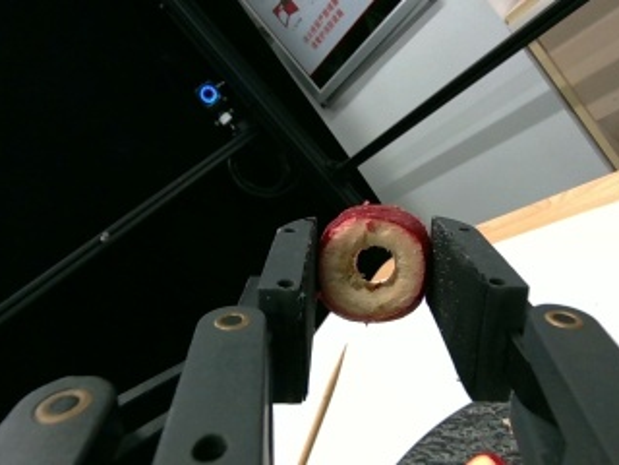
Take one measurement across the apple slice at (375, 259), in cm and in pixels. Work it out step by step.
Physical span ≈ 2.9 cm
Opposite edges: (375, 206), (375, 320)
Span in the image = 320 - 206 = 114 px
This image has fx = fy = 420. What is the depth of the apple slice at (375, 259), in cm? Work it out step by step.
Depth = focal length × physical span / span in the image = 420 × 2.9 / 114 = 10.7 cm
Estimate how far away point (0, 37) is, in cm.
122.0
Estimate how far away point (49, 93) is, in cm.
126.7
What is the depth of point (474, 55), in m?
1.37
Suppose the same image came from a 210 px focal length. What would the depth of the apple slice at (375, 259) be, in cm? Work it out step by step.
Depth = focal length × physical span / span in the image = 210 × 2.9 / 114 = 5.3 cm
